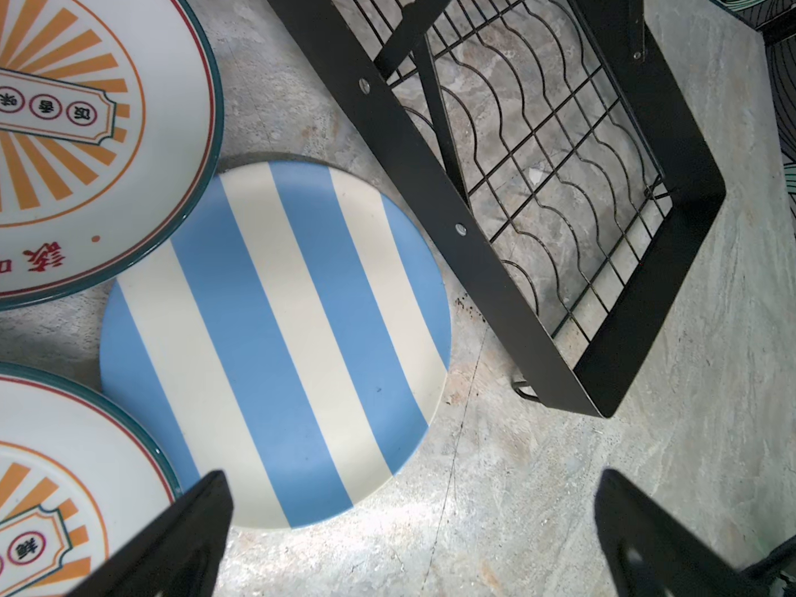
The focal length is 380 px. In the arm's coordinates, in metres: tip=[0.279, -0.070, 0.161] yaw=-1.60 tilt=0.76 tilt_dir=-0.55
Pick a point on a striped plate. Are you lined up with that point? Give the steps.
Striped plate: at (276, 328)
Where the gripper would land, going straight down: (300, 403)
Offset right in the image ~ -0.017 m
Offset up in the image ~ 0.042 m
Image right, in the arm's axes = (cos(yaw), sin(yaw)) = (cos(-1.60), sin(-1.60)) = (-0.029, -1.000)
Image up, in the arm's axes = (-sin(yaw), cos(yaw)) = (1.000, -0.029)
Move = offset right * image right + offset up * image up = -0.017 * (-0.029, -1.000) + 0.042 * (1.000, -0.029) = (0.042, 0.016) m
Goal = tip + move = (0.279, -0.070) + (0.042, 0.016) = (0.321, -0.054) m
Length of the move = sqrt(0.042**2 + 0.016**2) = 0.045 m
Lined up (within 0.02 m)? 0.045 >= 0.02, so no
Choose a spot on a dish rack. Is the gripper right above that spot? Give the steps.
Dish rack: at (474, 40)
Where the gripper would land, going straight down: (300, 403)
Offset right in the image ~ 0.122 m
Offset up in the image ~ 0.259 m
Image right, in the arm's axes = (cos(yaw), sin(yaw)) = (cos(-1.60), sin(-1.60)) = (-0.029, -1.000)
Image up, in the arm's axes = (-sin(yaw), cos(yaw)) = (1.000, -0.029)
Move = offset right * image right + offset up * image up = 0.122 * (-0.029, -1.000) + 0.259 * (1.000, -0.029) = (0.255, -0.130) m
Goal = tip + move = (0.279, -0.070) + (0.255, -0.130) = (0.534, -0.200) m
Length of the move = sqrt(0.255**2 + (-0.130)**2) = 0.286 m
Lined up (within 0.02 m)? 0.286 >= 0.02, so no
